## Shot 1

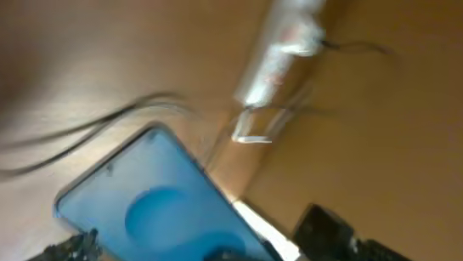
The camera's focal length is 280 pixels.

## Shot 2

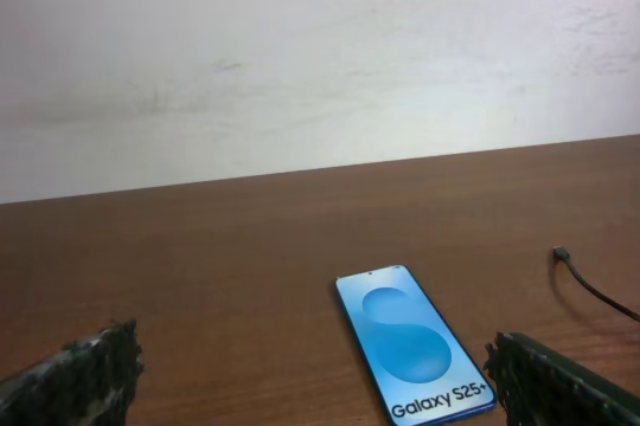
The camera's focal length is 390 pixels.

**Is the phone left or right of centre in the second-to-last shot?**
left

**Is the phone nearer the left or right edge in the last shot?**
right

